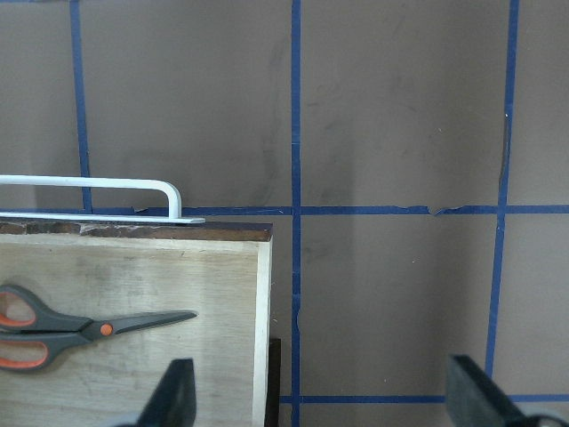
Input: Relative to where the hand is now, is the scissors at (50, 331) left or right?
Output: left
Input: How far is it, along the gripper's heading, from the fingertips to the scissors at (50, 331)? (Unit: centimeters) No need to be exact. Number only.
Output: 20
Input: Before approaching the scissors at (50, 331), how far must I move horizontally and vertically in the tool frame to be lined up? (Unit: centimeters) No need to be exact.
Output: 22 to the left, 6 down
